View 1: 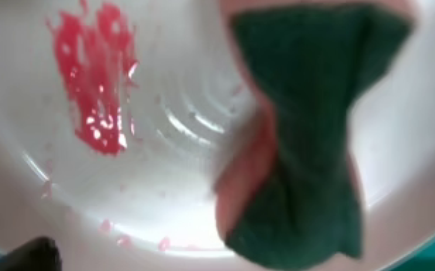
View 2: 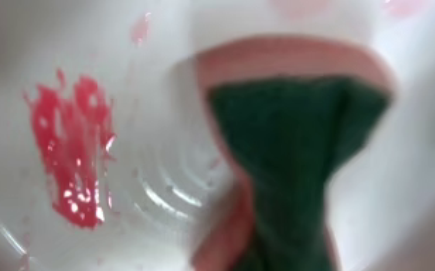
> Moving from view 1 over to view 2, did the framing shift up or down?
up
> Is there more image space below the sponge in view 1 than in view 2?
yes
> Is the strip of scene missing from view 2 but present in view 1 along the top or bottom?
bottom
